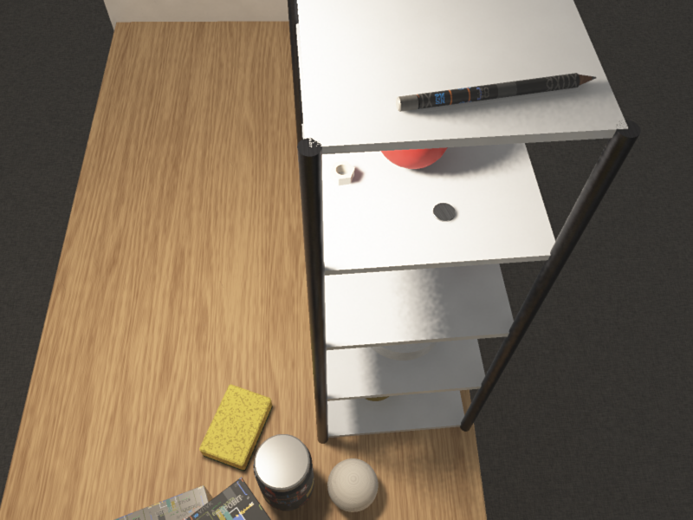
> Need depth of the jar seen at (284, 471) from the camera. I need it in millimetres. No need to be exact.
784 mm
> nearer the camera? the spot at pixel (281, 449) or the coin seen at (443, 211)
the coin seen at (443, 211)
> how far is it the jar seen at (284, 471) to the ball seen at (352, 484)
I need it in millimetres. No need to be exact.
98 mm
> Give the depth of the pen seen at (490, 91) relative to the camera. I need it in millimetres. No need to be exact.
423 mm
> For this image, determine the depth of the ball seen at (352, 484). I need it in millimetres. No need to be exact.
827 mm
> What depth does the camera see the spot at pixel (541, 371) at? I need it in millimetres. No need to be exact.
1872 mm
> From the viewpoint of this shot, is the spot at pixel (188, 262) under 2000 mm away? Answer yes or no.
yes
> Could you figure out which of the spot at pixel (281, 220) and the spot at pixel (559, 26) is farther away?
the spot at pixel (281, 220)
